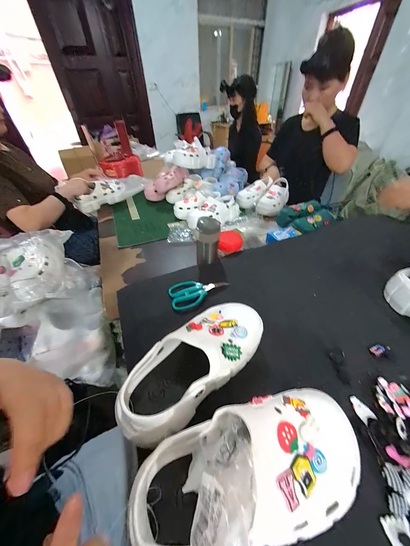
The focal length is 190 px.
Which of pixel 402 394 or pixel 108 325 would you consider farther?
pixel 108 325

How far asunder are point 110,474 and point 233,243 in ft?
1.997

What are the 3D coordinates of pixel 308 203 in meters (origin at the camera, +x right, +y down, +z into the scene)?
(0.447, -0.300, 0.835)

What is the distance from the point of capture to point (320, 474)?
0.194 meters

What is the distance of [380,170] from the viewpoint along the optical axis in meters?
1.618

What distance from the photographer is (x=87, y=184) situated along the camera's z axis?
956mm

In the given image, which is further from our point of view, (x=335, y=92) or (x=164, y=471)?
(x=335, y=92)

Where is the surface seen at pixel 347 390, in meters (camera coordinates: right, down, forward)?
(0.229, 0.190, 0.311)

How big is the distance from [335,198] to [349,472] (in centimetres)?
152.4

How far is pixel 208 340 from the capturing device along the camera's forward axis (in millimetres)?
279

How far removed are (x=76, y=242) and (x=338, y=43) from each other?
1424mm

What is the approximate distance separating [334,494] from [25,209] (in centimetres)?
120.2

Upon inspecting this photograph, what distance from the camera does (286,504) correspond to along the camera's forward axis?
17.5 cm

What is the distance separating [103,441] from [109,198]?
3.310 feet

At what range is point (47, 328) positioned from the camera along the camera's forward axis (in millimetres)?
602

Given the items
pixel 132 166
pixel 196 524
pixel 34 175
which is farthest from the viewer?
pixel 132 166

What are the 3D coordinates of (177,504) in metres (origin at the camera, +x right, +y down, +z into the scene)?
(-0.027, 0.231, 0.193)

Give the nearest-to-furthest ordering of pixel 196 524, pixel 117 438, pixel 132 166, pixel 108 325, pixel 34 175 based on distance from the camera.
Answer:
1. pixel 196 524
2. pixel 117 438
3. pixel 108 325
4. pixel 34 175
5. pixel 132 166

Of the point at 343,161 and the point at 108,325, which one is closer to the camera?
the point at 108,325

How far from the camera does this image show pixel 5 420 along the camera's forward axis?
5.02 inches

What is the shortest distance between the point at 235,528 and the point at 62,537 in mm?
111

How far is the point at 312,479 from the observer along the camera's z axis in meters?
0.189

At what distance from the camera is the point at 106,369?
27.38 inches
